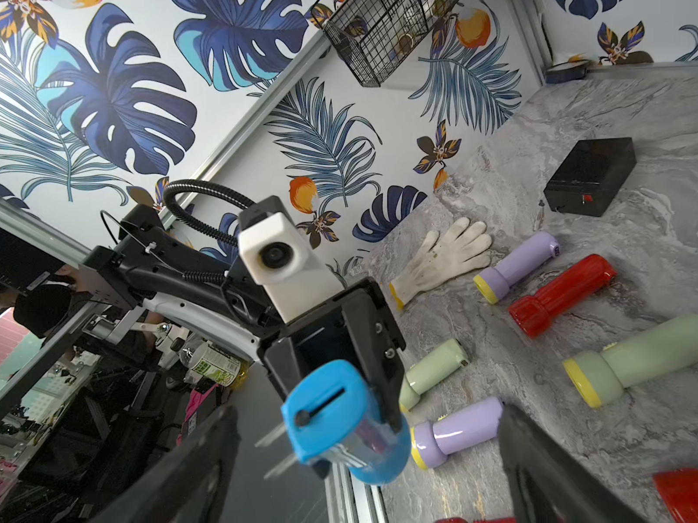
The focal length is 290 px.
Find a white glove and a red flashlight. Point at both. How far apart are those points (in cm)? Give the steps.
White glove: pixel (439, 262), depth ~ 56.8 cm
Red flashlight: pixel (535, 311), depth ~ 36.0 cm
Difference across the image ~ 8.6 cm
Depth difference = 56.8 - 36.0 = 20.8 cm
Total distance = sqrt(difference across the image**2 + depth difference**2) = sqrt(8.6**2 + 20.8**2) = 22.5 cm
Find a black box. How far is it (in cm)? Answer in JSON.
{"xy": [584, 184], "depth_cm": 40.8}
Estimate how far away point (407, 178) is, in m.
0.78
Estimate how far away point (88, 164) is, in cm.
58.3
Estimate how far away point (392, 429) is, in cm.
14.5
